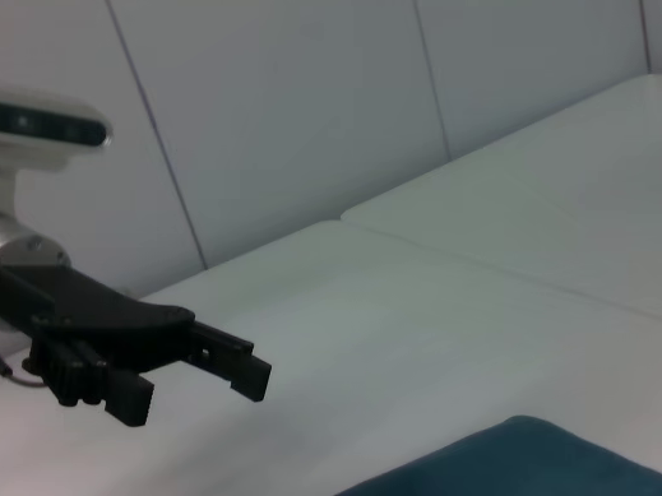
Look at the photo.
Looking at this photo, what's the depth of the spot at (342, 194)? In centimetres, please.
Looks like 104.9 centimetres.

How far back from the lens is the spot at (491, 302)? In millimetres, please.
Looks like 663 millimetres.

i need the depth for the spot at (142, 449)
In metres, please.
The depth is 0.605 metres.

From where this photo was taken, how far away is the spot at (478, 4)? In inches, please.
About 41.6 inches from the camera.

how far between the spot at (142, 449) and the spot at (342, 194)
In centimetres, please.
I get 52.5 centimetres.

